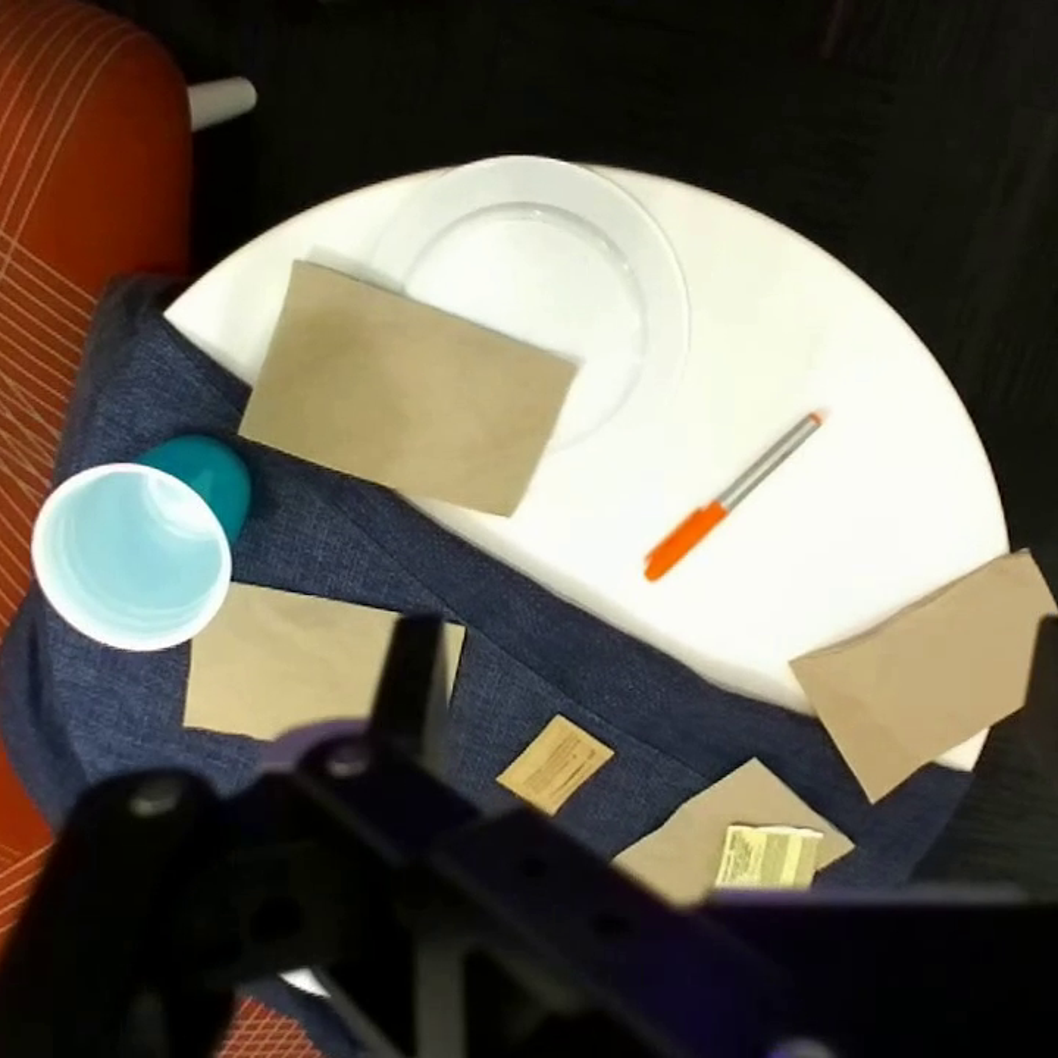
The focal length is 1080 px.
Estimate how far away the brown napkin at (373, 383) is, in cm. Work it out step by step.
True size: about 16.4 cm
Edge pixels: (269, 346), (545, 446)
Size in the image = sqrt((545 - 269)^2 + (446 - 346)^2) = 294 px
Distance from the camera = focal length * true size / size in the image = 1080 * 16.4 / 294 = 60.2 cm
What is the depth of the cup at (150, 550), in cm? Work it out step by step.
True size: about 11.5 cm
Edge pixels: (41, 589), (246, 517)
Size in the image = sqrt((246 - 41)^2 + (589 - 517)^2) = 217 px
Distance from the camera = focal length * true size / size in the image = 1080 * 11.5 / 217 = 57.2 cm
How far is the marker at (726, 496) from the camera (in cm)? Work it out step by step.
True size: about 13.7 cm
Edge pixels: (645, 575), (816, 411)
Size in the image = sqrt((816 - 645)^2 + (575 - 411)^2) = 237 px
Distance from the camera = focal length * true size / size in the image = 1080 * 13.7 / 237 = 62.4 cm
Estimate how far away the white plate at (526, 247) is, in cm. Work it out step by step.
True size: about 17.1 cm
Edge pixels: (443, 173), (664, 397)
Size in the image = sqrt((664 - 443)^2 + (397 - 173)^2) = 315 px
Distance from the camera = focal length * true size / size in the image = 1080 * 17.1 / 315 = 58.6 cm
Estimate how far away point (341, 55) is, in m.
1.224
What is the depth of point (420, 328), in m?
0.596
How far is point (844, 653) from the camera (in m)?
0.669
